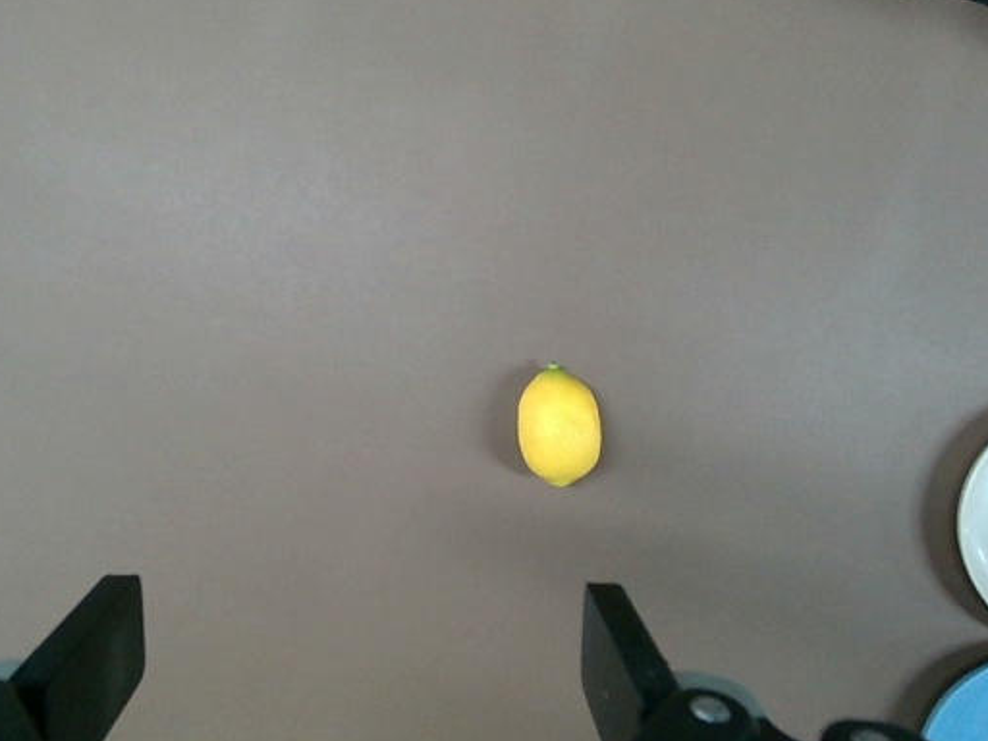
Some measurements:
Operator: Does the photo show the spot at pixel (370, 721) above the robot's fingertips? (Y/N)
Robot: N.
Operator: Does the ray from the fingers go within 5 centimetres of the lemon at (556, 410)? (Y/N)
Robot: N.
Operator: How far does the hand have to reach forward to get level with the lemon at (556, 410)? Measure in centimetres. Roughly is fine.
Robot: 39
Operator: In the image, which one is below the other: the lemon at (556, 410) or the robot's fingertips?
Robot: The robot's fingertips.
